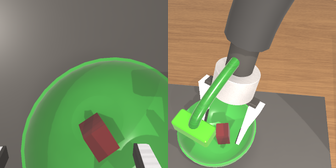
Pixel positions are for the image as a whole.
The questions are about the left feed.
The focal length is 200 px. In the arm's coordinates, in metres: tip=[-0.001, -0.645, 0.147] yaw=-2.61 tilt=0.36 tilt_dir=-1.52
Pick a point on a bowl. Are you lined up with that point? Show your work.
Bowl: pixel (123, 110)
Going straight down, the gripper lands at: (60, 93)
Gap right in the picture ≈ 0.087 m
Gap up in the picture ≈ -0.032 m
Picture right, in the arm's axes = (cos(yaw), sin(yaw)) = (cos(-2.61), sin(-2.61)) = (-0.862, -0.507)
Picture up, in the arm's axes = (-sin(yaw), cos(yaw)) = (0.507, -0.862)
Move = gap right * picture right + gap up * picture up = 0.087 * (-0.862, -0.507) + (-0.032) * (0.507, -0.862) = (-0.091, -0.017) m
Target = tip + move = (-0.001, -0.645) + (-0.091, -0.017) = (-0.092, -0.662) m
Distance to move = sqrt((-0.091)^2 + (-0.017)^2) = 0.093 m
Lined up (within 0.02 m)? 0.093 >= 0.02, so no
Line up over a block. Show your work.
Block: pixel (98, 137)
Going straight down, the gripper lands at: (60, 93)
Gap right in the picture ≈ 0.041 m
Gap up in the picture ≈ -0.047 m
Picture right, in the arm's axes = (cos(yaw), sin(yaw)) = (cos(-2.61), sin(-2.61)) = (-0.862, -0.507)
Picture up, in the arm's axes = (-sin(yaw), cos(yaw)) = (0.507, -0.862)
Move = gap right * picture right + gap up * picture up = 0.041 * (-0.862, -0.507) + (-0.047) * (0.507, -0.862) = (-0.059, 0.020) m
Target = tip + move = (-0.001, -0.645) + (-0.059, 0.020) = (-0.060, -0.625) m
Distance to move = sqrt((-0.059)^2 + 0.020^2) = 0.062 m
Already lined up (within 0.02 m)? 0.062 >= 0.02, so no
